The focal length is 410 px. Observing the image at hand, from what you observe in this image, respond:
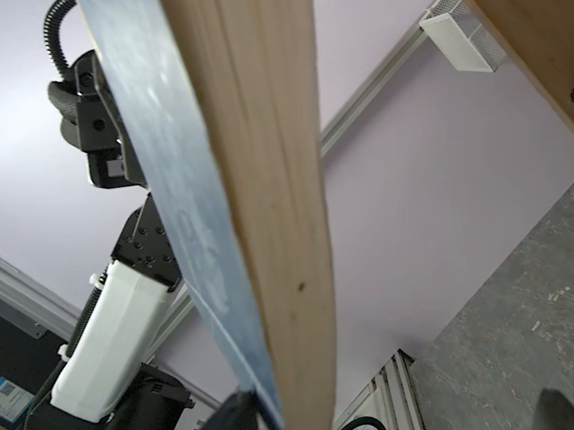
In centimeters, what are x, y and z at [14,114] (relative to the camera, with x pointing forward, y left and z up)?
(74.0, 39.7, 14.9)

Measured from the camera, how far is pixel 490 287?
68.2cm

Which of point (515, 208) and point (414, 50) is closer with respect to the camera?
point (414, 50)

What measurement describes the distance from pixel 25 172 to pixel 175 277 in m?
0.499

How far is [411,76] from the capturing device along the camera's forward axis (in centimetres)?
66.1

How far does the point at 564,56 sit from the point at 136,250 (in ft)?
1.183

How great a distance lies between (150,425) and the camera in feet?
1.419

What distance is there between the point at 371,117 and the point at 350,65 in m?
0.089

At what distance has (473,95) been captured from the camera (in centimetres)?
65.5

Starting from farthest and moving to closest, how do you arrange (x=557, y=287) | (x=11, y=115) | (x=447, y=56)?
(x=11, y=115), (x=447, y=56), (x=557, y=287)

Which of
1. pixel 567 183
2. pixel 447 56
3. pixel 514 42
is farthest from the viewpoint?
pixel 567 183

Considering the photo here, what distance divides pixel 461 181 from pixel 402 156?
0.118 metres

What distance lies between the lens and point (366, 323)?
0.790 m

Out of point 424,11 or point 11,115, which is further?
point 11,115

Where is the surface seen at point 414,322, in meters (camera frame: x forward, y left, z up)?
(0.780, -0.250, -0.196)

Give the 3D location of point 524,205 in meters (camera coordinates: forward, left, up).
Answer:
(0.691, -0.444, 0.014)

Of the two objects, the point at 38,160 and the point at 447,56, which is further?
the point at 38,160

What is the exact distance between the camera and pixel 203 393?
0.855m

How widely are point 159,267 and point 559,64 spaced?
348 mm

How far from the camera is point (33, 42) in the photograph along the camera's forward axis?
0.708 metres

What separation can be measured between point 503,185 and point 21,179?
801 mm

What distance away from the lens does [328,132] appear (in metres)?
0.679

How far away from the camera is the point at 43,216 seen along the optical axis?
0.782 metres
